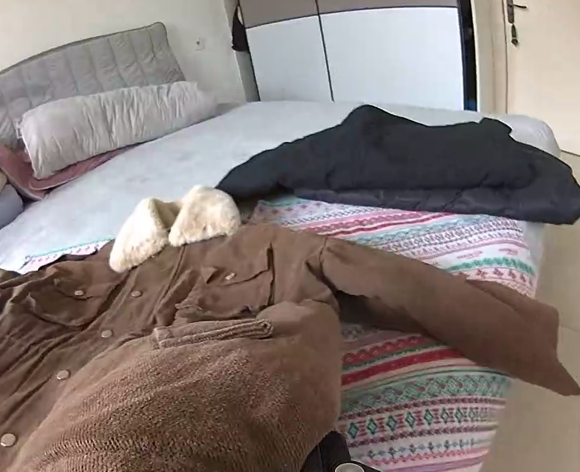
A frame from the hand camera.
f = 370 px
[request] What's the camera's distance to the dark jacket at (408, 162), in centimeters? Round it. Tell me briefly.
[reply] 64 cm.
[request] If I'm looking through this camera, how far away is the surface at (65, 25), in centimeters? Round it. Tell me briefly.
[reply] I'd say 157 cm.
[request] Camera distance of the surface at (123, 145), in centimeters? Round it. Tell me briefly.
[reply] 151 cm.
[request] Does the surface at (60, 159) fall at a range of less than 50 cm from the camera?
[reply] no
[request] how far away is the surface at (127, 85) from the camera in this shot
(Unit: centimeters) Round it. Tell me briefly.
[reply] I'd say 190 cm.
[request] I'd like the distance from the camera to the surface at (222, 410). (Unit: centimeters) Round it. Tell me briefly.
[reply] Close to 8 cm.
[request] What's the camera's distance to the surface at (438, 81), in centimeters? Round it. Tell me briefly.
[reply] Close to 189 cm.
